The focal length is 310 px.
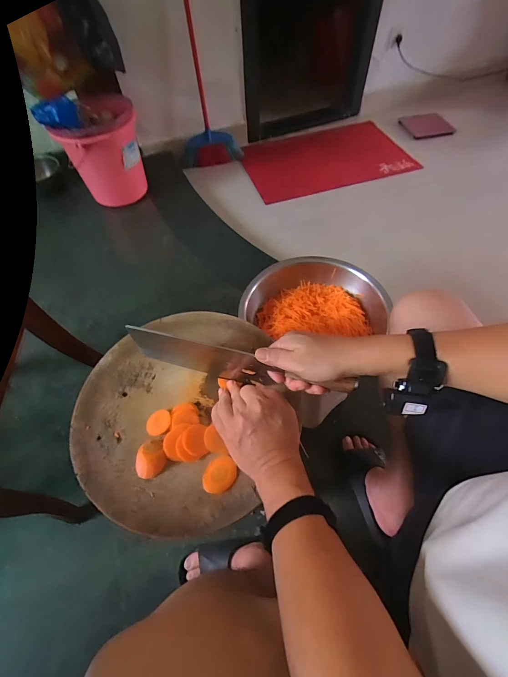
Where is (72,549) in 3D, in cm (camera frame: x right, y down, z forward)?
(-42.4, 49.2, 72.5)

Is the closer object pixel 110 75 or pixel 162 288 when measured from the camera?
pixel 162 288

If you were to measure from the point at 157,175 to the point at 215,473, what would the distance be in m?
1.397

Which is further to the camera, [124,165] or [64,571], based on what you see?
[124,165]

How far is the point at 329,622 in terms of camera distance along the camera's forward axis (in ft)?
0.717

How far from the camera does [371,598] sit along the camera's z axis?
9.94 inches

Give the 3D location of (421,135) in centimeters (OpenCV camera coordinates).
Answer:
(105.3, -127.6, 195.1)

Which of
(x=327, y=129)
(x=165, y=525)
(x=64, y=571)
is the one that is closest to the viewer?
(x=165, y=525)

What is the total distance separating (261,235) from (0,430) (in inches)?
54.71

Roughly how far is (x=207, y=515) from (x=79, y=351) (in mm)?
604

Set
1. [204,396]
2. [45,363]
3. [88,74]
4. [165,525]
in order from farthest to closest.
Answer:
[88,74] → [45,363] → [204,396] → [165,525]

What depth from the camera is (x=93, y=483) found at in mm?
421

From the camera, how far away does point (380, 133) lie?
1942 millimetres

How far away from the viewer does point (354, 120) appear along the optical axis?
2.078 m

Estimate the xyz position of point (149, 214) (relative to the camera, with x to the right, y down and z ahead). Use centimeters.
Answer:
(-48.1, -56.6, 142.4)

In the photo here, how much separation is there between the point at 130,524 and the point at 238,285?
0.876m

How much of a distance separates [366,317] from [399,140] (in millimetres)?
1642

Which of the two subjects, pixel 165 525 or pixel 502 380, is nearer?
pixel 502 380

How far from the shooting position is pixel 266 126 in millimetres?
2274

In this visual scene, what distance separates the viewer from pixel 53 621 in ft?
2.220

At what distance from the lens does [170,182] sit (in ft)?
4.659

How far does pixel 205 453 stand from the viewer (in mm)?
433

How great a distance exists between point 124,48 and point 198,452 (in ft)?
5.494
